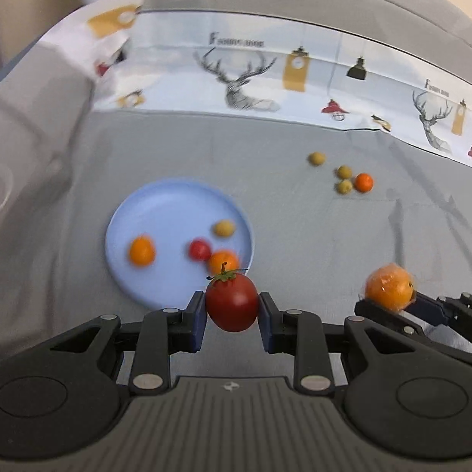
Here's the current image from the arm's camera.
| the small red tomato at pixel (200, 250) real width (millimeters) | 31 |
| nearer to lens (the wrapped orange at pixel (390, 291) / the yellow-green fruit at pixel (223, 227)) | wrapped orange |
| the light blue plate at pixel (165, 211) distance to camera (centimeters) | 40 |
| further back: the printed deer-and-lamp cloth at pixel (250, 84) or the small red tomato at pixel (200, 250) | printed deer-and-lamp cloth |
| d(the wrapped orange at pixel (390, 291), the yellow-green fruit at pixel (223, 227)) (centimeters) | 25 |
